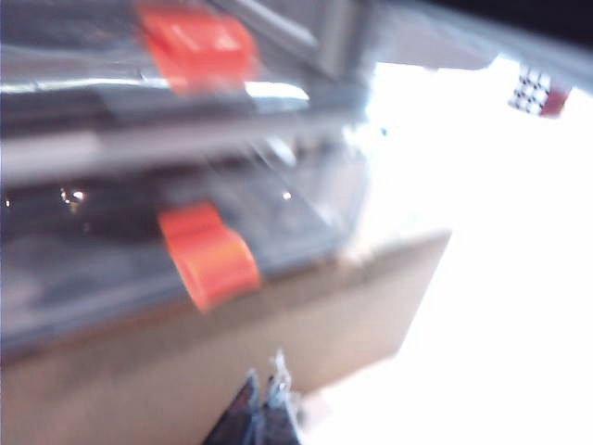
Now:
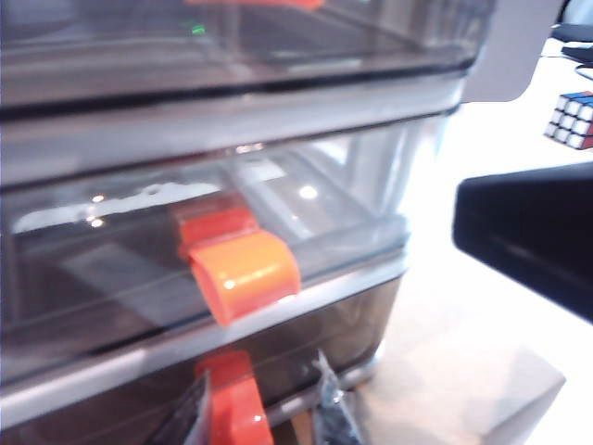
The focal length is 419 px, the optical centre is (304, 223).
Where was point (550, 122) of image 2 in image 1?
[514, 91]
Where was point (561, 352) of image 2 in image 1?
[489, 267]
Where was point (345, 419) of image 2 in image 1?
on the gripper
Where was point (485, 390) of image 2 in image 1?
[391, 232]
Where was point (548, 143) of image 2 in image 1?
[512, 109]
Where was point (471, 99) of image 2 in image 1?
[439, 65]
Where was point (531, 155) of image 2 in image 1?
[491, 119]
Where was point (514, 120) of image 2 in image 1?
[481, 90]
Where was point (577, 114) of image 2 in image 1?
[537, 83]
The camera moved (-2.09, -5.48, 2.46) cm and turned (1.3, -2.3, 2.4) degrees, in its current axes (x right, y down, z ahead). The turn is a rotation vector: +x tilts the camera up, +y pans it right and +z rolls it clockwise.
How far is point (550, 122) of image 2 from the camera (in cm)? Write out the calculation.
Match in image 1: (514, 91)
Lens distortion: small
Corrected for the turn = (514, 91) rotated by (-1.3, 2.3, -2.4) degrees = (528, 90)
Disparity in y = 90 - 122 = -32 px
Pixels from centre = 90 - 223 = -133 px
Depth = (focal length × move down - pixels from centre × move ahead) / disparity = (419 × (-5.48) - (-133) × 2.46) / (-32) = (-2296.12 - (-327.18)) / (-32) = -1968.94 / (-32) = 61.5 cm
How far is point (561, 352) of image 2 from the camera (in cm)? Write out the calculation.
Match in image 1: (489, 267)
Lens distortion: small
Corrected for the turn = (489, 267) rotated by (-1.3, 2.3, -2.4) degrees = (512, 269)
Disparity in y = 269 - 352 = -83 px
Pixels from centre = 269 - 223 = 46 px
Depth = (focal length × move down - pixels from centre × move ahead) / disparity = (419 × (-5.48) - 46 × 2.46) / (-83) = (-2296.12 - 113.16) / (-83) = -2409.28 / (-83) = 29.0 cm
